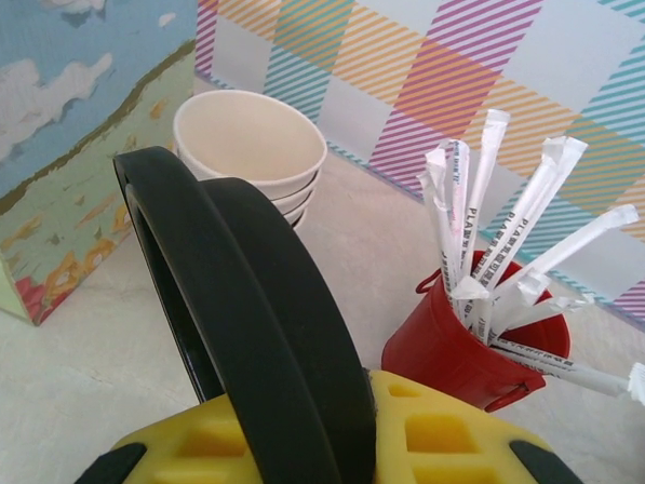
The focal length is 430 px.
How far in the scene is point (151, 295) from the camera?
0.350m

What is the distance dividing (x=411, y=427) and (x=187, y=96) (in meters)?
0.369

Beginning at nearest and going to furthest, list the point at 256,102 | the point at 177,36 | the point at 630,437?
the point at 256,102
the point at 177,36
the point at 630,437

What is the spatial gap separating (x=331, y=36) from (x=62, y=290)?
38.9cm

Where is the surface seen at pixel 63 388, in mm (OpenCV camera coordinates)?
(-177, 100, 287)

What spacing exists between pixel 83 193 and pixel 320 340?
28.5 cm

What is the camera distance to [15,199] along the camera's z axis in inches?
9.30

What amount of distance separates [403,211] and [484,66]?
7.00 inches

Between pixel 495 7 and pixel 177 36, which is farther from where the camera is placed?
pixel 495 7

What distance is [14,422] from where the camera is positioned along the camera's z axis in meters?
0.267

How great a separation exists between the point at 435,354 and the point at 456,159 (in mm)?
135

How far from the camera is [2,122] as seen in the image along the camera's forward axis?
0.672 ft

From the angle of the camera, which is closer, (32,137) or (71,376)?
(32,137)

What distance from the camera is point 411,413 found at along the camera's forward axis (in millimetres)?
72

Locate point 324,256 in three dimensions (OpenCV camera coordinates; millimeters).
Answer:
(2, 15, 430)

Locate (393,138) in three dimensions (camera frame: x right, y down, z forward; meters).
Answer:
(0.090, -0.130, 0.534)

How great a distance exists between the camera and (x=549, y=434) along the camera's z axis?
14.54 inches

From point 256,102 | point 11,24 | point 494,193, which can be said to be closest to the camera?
point 11,24

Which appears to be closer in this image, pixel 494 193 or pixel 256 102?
pixel 256 102

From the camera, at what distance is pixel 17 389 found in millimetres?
279

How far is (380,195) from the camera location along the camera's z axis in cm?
51.8

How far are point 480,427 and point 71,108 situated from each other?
26.6cm

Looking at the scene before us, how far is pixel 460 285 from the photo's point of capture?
0.646ft
